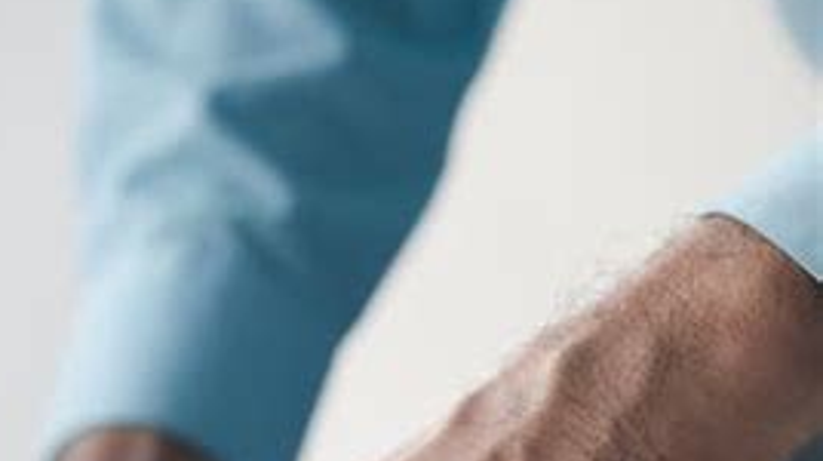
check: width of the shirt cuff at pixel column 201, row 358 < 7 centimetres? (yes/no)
No
